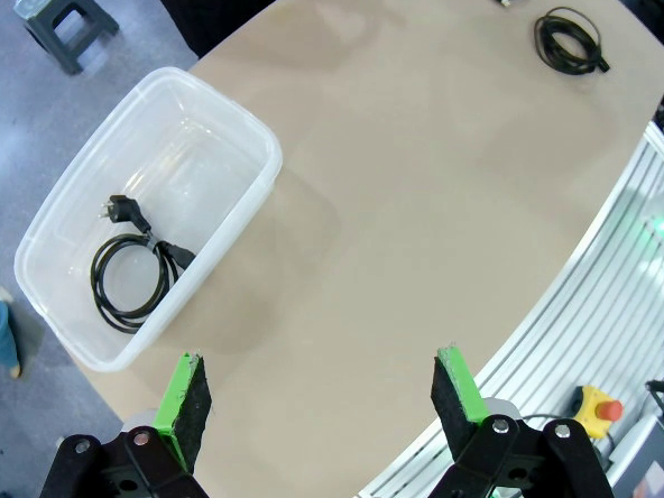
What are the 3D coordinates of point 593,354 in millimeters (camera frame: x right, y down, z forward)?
(500, 199, 644)

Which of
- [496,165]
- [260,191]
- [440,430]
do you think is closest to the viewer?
[260,191]

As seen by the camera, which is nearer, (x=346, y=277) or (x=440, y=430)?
(x=346, y=277)

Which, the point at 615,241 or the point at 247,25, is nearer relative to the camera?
the point at 247,25

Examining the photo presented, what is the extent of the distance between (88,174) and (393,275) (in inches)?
16.03

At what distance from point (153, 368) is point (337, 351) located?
248 millimetres

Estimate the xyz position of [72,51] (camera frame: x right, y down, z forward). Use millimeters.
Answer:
(-1213, -942, 1475)

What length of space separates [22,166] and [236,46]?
161.3 centimetres

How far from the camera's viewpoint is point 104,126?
1.375 ft

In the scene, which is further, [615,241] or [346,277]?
[615,241]

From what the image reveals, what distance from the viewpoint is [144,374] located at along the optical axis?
0.492 metres

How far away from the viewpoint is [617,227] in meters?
0.678

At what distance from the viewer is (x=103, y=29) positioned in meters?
1.533

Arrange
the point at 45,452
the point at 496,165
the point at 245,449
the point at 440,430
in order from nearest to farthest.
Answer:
the point at 245,449
the point at 496,165
the point at 440,430
the point at 45,452

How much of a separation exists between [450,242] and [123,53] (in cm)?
179.1

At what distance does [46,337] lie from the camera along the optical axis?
1.382 m

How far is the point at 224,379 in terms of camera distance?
492 mm

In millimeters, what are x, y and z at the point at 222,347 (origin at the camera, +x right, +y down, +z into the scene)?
(-140, 126, 499)

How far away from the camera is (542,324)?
2.135 feet

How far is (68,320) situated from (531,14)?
86.4cm

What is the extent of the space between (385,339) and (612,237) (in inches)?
21.27

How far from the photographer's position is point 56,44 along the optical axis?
132.4 centimetres

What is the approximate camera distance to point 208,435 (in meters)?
0.481
